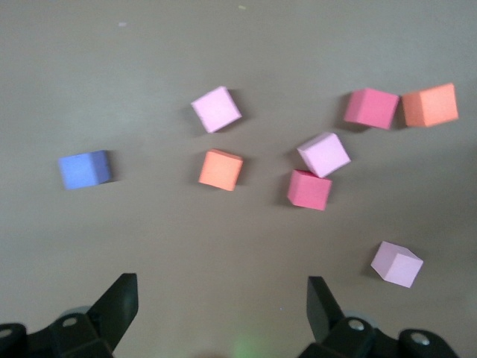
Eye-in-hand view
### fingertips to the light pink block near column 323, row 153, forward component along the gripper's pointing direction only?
366 mm

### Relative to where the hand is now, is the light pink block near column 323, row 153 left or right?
right

